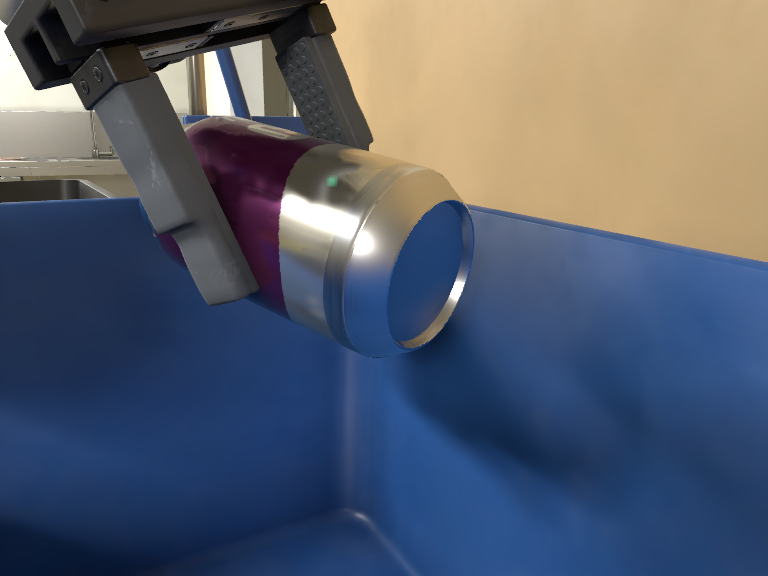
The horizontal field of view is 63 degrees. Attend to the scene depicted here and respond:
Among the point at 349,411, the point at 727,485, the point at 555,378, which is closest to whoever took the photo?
the point at 727,485

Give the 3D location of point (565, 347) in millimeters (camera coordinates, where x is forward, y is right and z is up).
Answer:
(233, 67, -22)

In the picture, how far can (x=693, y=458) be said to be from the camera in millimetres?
190

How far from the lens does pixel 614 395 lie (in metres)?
0.215

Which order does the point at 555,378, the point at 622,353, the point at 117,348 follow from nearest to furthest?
1. the point at 622,353
2. the point at 555,378
3. the point at 117,348

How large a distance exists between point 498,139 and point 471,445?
19.60 inches

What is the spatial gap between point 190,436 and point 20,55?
20.2 centimetres

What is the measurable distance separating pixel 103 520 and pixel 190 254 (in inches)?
7.22

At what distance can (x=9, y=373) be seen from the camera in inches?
11.14

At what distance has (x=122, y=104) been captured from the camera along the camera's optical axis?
0.187 m

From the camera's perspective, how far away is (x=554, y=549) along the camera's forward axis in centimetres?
24.4

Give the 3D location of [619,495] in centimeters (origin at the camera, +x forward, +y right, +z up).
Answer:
(21.5, 8.0, -7.1)

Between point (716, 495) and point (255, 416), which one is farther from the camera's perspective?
point (255, 416)

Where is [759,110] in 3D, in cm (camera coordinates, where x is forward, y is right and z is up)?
(41.3, 24.6, 11.6)

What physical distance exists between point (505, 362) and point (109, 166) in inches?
126.71

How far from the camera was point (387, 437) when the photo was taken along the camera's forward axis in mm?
354

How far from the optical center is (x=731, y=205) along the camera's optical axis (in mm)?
438

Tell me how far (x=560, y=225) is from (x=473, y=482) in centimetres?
12.6

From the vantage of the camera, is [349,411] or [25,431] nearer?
[25,431]

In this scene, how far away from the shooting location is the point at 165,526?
1.087ft

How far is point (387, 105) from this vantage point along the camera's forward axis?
1017 mm

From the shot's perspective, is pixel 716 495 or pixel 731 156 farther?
pixel 731 156

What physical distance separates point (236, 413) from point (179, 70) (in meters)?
3.897
